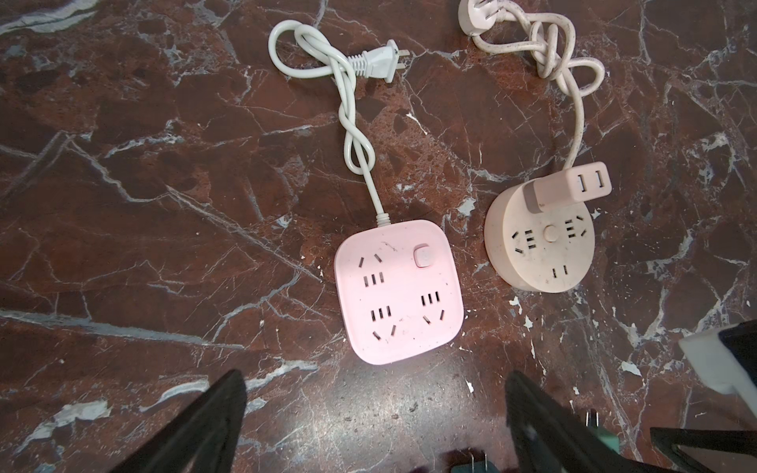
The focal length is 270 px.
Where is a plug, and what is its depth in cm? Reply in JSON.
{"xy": [377, 63], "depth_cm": 23.3}
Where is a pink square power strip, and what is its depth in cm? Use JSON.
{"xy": [398, 284], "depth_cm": 21.1}
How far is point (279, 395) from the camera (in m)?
0.213
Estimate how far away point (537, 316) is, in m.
0.268
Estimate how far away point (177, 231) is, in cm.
21.0
